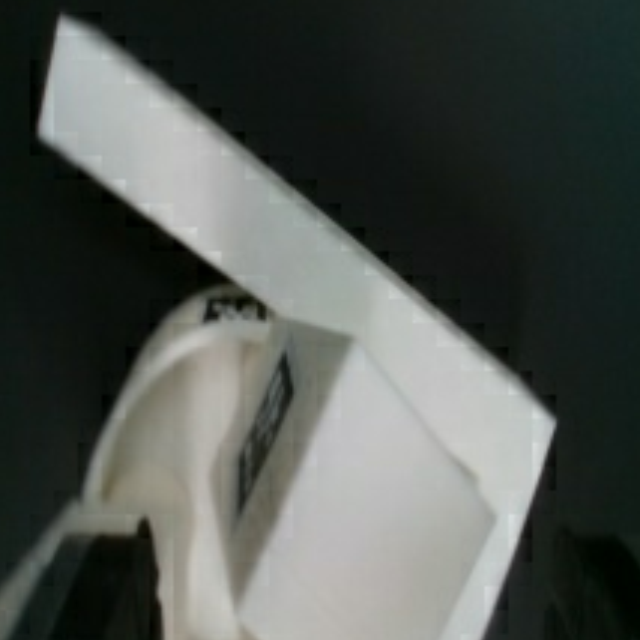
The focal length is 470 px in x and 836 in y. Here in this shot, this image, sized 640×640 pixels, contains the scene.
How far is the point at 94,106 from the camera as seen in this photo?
131 mm

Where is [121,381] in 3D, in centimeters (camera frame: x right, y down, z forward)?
(-7.3, 1.3, 17.4)

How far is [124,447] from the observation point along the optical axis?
167mm

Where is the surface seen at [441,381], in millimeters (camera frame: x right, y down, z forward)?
(40, 11, 155)

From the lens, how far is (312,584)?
0.273 feet

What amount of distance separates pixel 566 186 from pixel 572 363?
0.041 metres

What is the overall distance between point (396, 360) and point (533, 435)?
5.2 centimetres

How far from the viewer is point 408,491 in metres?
0.083

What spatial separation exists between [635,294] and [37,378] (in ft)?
0.757

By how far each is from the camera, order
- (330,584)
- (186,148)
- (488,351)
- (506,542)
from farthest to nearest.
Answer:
1. (488,351)
2. (506,542)
3. (186,148)
4. (330,584)

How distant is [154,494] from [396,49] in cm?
12.1

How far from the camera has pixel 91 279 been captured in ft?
0.550

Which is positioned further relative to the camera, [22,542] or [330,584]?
[22,542]

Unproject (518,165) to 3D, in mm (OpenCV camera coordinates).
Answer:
(75, -33, 178)

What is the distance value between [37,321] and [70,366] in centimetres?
1.4

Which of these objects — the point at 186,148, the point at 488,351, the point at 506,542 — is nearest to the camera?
the point at 186,148

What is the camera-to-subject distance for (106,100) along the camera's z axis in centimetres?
13.1

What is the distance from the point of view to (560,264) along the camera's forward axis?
186 millimetres

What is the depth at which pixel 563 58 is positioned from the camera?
0.573 ft

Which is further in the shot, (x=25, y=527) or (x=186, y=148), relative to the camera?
(x=25, y=527)

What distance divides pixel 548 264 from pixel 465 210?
3.7 centimetres

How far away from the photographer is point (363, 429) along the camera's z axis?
80 mm

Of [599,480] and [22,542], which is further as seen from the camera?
[599,480]
